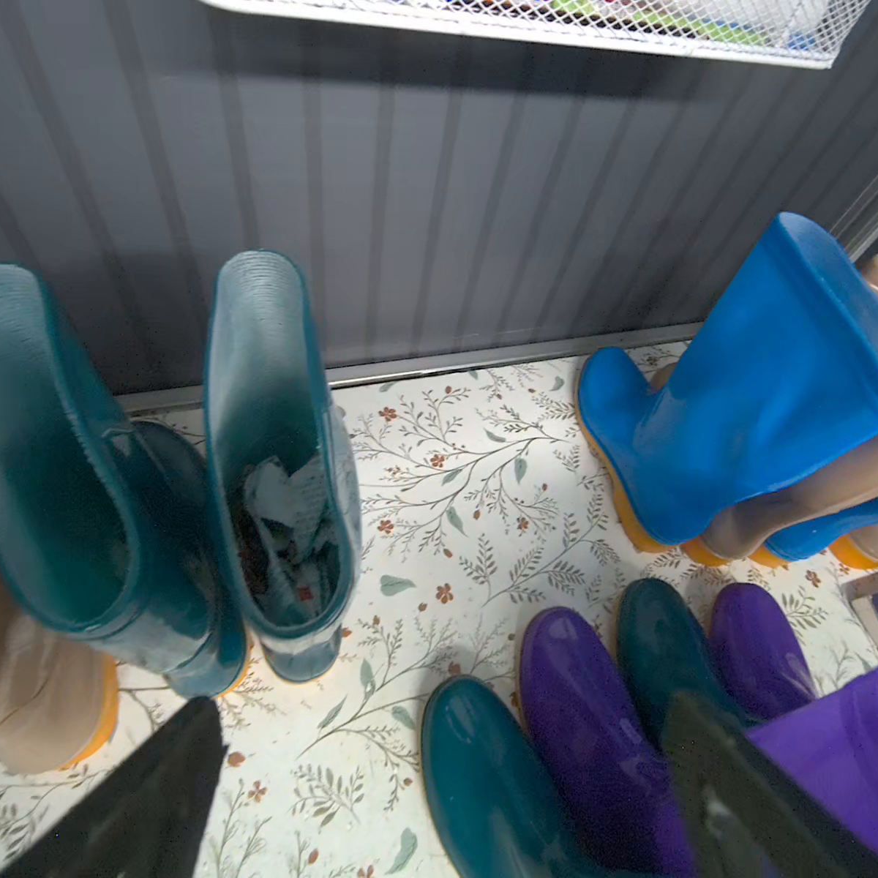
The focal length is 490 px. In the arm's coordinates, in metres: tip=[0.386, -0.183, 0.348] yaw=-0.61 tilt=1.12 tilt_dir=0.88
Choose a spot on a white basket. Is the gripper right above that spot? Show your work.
White basket: at (774, 31)
Spot straight below the gripper: (365, 798)
Gap right in the picture ≈ 0.200 m
Gap up in the picture ≈ 0.345 m
Picture right, in the arm's axes = (cos(yaw), sin(yaw)) = (cos(-0.61), sin(-0.61)) = (0.820, -0.573)
Picture up, in the arm's axes = (-sin(yaw), cos(yaw)) = (0.573, 0.820)
Move = gap right × picture right + gap up × picture up = 0.200 × (0.820, -0.573) + 0.345 × (0.573, 0.820) = (0.362, 0.168) m
New position = tip + move = (0.386, -0.183) + (0.362, 0.168) = (0.748, -0.015) m
Distance to move = √(0.362² + 0.168²) = 0.399 m
Lined up (within 0.02 m)? 0.399 ≥ 0.02, so no
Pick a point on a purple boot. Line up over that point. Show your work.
Purple boot: at (609, 770)
Spot straight below the gripper: (365, 798)
Gap right in the picture ≈ 0.158 m
Gap up in the picture ≈ 0.013 m
Picture right, in the arm's axes = (cos(yaw), sin(yaw)) = (cos(-0.61), sin(-0.61)) = (0.820, -0.573)
Picture up, in the arm's axes = (-sin(yaw), cos(yaw)) = (0.573, 0.820)
Move = gap right × picture right + gap up × picture up = 0.158 × (0.820, -0.573) + 0.013 × (0.573, 0.820) = (0.137, -0.080) m
New position = tip + move = (0.386, -0.183) + (0.137, -0.080) = (0.523, -0.263) m
Distance to move = √(0.137² + (-0.080)²) = 0.159 m
Lined up before moving (within 0.02 m)? 0.159 ≥ 0.02, so no
